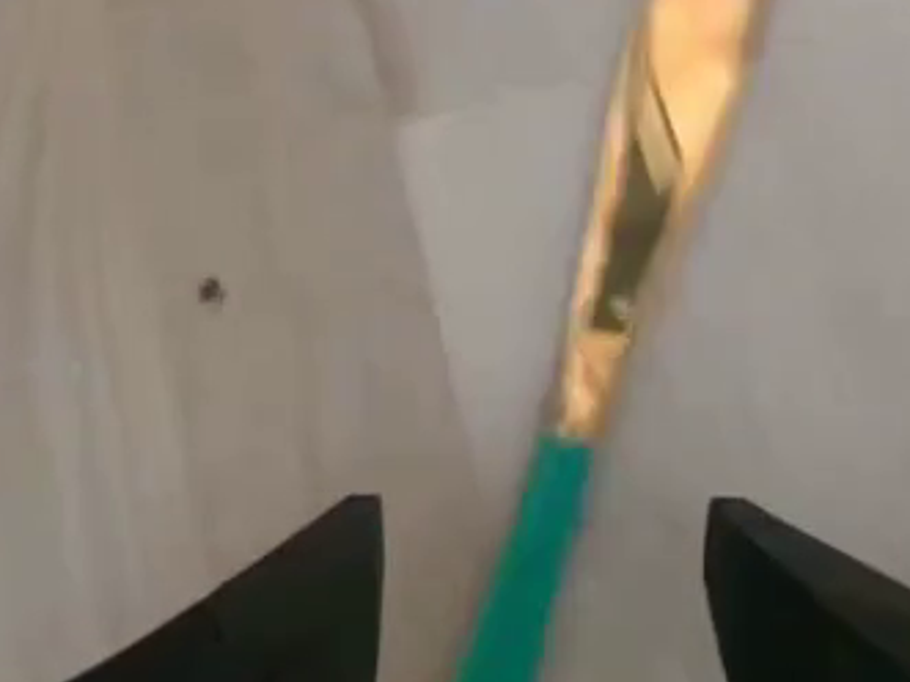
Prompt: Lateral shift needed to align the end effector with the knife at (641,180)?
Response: 0.019 m to the right

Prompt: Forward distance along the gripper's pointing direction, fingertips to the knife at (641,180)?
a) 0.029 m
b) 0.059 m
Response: b

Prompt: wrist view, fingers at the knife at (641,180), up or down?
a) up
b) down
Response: a

